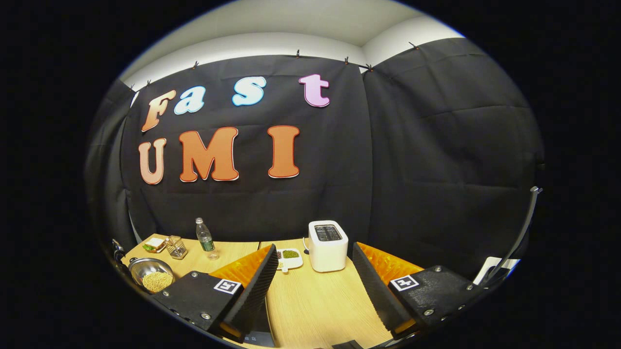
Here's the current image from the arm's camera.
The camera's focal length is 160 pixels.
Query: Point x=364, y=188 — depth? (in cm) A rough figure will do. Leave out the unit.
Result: 100
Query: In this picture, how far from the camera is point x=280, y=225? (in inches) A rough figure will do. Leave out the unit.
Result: 33
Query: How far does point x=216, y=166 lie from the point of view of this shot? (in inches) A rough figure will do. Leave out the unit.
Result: 29
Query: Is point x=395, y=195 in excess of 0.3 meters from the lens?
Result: Yes
